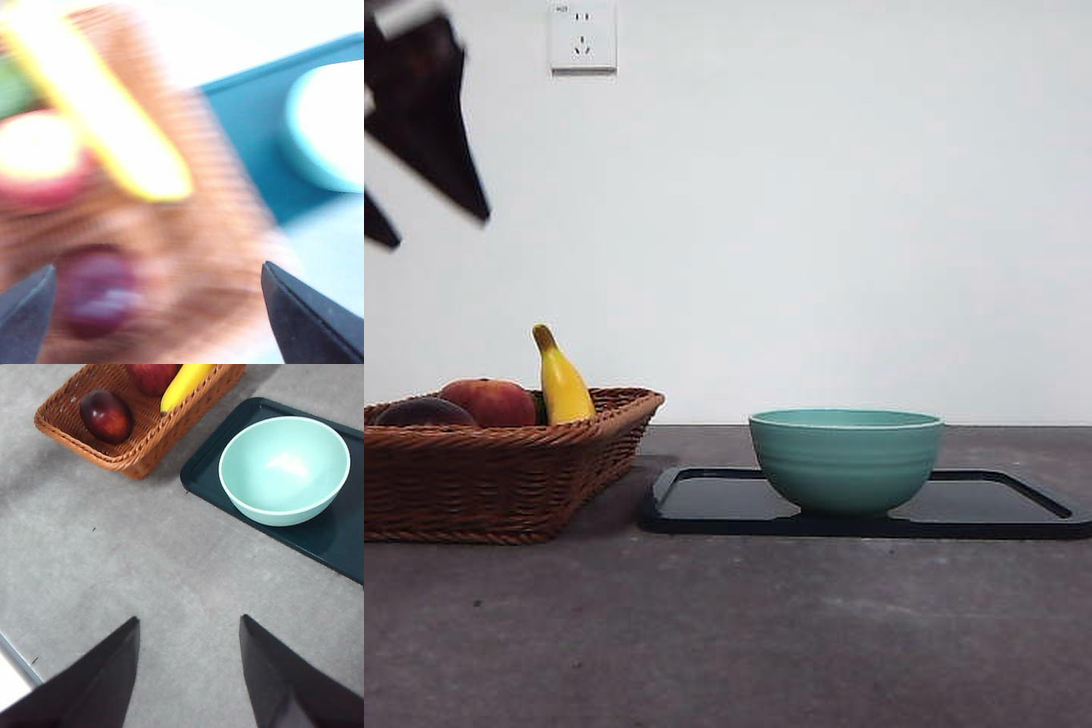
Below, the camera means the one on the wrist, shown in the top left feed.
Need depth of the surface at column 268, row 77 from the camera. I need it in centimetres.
approx. 38.3 cm
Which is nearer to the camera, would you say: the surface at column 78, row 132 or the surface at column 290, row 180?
the surface at column 78, row 132
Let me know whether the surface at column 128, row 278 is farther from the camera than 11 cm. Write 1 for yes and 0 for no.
1
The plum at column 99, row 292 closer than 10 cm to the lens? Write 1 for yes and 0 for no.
0
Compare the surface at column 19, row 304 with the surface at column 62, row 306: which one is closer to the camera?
the surface at column 19, row 304
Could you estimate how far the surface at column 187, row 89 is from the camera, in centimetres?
approx. 36.3 cm
